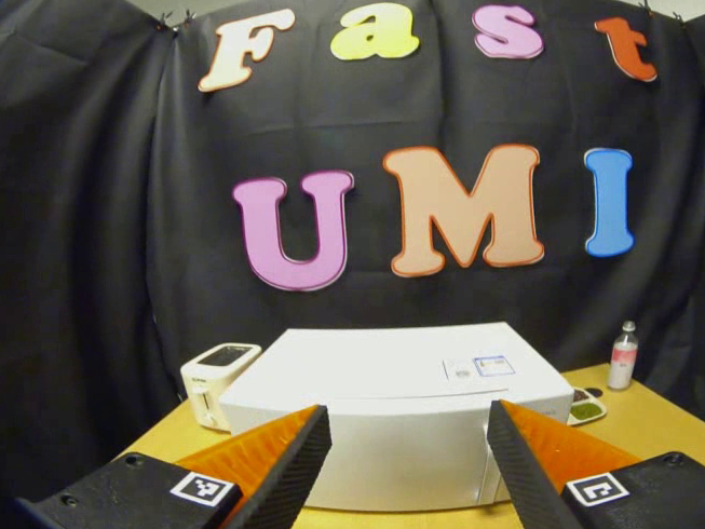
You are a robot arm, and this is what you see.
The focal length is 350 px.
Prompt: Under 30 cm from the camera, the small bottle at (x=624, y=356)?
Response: Nope

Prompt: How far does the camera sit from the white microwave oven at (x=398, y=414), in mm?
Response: 301 mm

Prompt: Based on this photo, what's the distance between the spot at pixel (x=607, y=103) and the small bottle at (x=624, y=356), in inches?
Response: 25.8 in

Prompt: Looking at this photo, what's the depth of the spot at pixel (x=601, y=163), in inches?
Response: 22.8 in

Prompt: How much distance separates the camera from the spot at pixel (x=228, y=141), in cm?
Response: 77.6 cm

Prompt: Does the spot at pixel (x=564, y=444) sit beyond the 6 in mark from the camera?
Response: Nope

